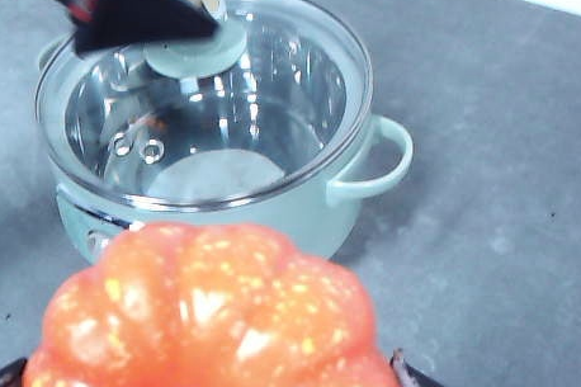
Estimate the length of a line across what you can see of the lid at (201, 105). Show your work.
Physical size ~ 24.2 cm
Edge pixels: (59, 166), (358, 39)
Size in pixels = sqrt((358 - 59)**2 + (166 - 39)**2) = 325 px
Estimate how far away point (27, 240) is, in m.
0.523
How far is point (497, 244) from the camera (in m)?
0.473
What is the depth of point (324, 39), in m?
0.451
